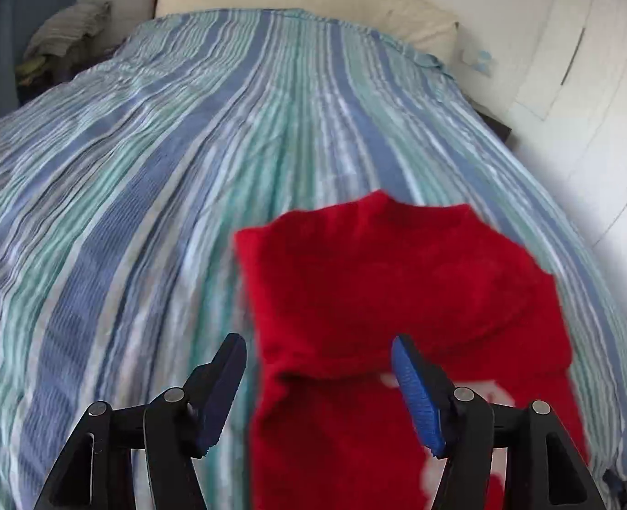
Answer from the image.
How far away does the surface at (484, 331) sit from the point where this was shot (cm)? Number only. 22.0
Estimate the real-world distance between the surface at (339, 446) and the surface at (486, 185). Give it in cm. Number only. 50.3
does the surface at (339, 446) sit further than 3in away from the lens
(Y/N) Y
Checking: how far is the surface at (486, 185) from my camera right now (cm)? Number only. 45.2
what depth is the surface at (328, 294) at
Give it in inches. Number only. 8.3
